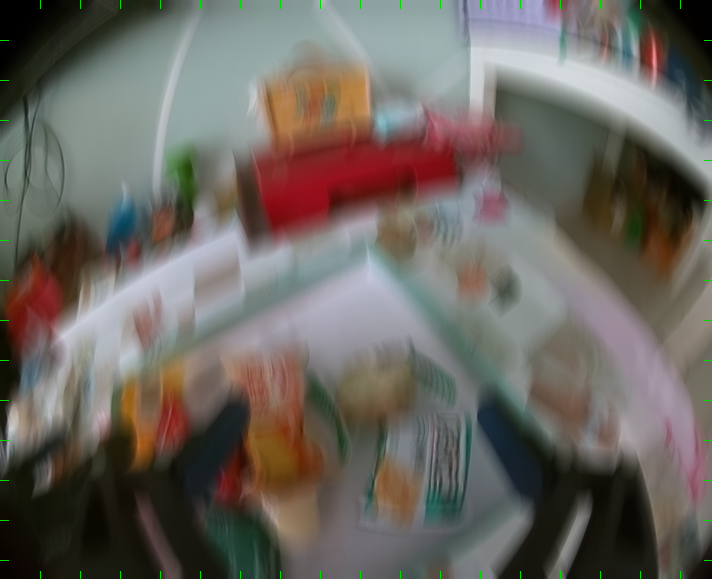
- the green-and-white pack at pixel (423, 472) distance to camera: 129 millimeters
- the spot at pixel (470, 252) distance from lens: 255 millimeters
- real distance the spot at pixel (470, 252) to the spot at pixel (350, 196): 217 millimeters
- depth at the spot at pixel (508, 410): 84 millimeters
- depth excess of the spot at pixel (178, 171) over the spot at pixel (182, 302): 128 millimeters
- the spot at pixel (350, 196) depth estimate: 389 millimeters
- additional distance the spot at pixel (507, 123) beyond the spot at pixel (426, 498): 499 millimeters
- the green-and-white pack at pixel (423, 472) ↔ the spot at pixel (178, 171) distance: 593 millimeters
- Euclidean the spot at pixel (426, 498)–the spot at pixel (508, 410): 76 millimeters
